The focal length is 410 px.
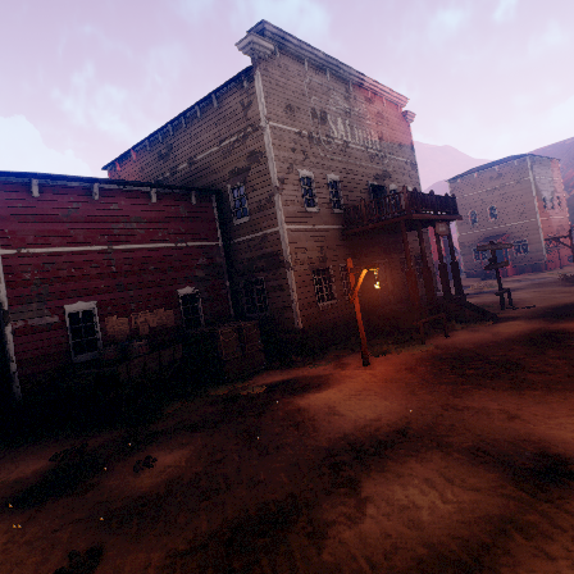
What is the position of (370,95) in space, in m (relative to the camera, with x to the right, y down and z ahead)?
(4.48, -10.44, 22.20)

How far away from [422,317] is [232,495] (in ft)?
40.7

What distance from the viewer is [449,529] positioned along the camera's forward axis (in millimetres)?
4637

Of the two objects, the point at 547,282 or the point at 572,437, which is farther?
the point at 547,282

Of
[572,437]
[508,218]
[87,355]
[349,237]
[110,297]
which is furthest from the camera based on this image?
[508,218]

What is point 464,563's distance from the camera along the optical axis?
4115 mm

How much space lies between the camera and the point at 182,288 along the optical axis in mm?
14965

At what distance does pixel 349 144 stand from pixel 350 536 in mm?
17980

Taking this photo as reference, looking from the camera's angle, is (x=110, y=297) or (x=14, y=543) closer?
(x=14, y=543)

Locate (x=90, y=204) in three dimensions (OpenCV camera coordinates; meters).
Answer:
(-6.27, -2.65, 12.67)

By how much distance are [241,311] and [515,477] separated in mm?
12666

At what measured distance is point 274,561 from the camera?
4505mm

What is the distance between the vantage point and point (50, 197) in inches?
463

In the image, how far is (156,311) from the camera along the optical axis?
14023 mm

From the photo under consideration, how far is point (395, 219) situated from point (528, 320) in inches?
251

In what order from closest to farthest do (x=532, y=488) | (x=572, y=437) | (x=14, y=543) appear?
(x=532, y=488)
(x=14, y=543)
(x=572, y=437)

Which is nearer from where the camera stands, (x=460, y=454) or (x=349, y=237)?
(x=460, y=454)

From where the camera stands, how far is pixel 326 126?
18.4 metres

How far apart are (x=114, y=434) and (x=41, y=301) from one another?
446cm

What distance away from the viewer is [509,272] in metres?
41.4

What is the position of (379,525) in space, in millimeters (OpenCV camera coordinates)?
(1060, 2757, 4878)

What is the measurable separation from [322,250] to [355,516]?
498 inches

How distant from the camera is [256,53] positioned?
49.6ft
